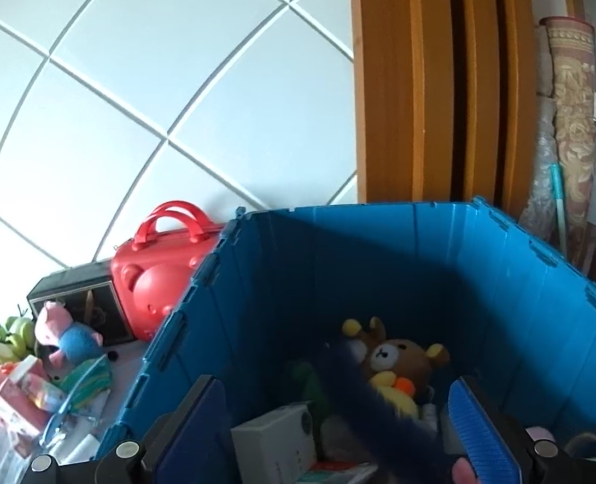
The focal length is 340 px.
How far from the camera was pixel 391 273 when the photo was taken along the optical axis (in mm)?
558

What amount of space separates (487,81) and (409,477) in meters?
0.82

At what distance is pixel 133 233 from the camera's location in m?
0.78

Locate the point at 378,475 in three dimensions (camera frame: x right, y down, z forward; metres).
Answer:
(0.079, 0.245, 0.286)

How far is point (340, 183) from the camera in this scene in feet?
2.77

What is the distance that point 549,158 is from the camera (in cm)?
76.8

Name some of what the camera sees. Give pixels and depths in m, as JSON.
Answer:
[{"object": "blue bin", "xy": [399, 264], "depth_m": 0.553}]

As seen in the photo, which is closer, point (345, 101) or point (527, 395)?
point (527, 395)

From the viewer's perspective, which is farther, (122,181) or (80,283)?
(122,181)

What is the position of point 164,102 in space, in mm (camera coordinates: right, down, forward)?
(-312, -327, 693)

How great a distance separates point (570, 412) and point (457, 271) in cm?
33.9

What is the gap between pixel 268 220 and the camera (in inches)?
21.62

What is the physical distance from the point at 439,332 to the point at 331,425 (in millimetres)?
320

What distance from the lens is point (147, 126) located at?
70.3cm

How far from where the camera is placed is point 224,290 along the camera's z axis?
36.0 centimetres

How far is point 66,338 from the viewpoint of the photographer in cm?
60.3

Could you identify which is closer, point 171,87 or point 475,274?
point 475,274

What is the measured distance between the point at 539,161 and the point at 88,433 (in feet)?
4.10
